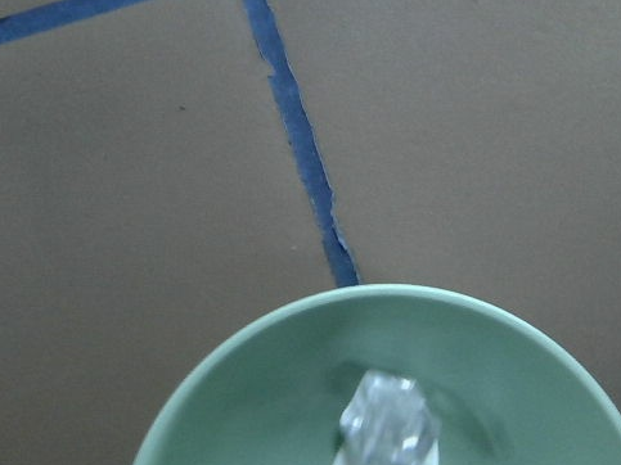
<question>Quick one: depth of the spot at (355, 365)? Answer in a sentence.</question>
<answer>That's 0.191 m.</answer>
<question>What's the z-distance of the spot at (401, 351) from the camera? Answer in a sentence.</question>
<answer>I'd say 0.183 m.</answer>
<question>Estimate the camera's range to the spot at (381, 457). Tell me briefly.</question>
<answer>Looks like 0.186 m.</answer>
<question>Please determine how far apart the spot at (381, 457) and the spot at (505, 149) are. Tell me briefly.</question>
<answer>Roughly 0.115 m.</answer>
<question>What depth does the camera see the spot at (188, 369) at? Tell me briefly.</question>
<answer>0.205 m or so.</answer>
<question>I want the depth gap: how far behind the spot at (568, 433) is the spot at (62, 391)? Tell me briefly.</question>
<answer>0.044 m farther.</answer>
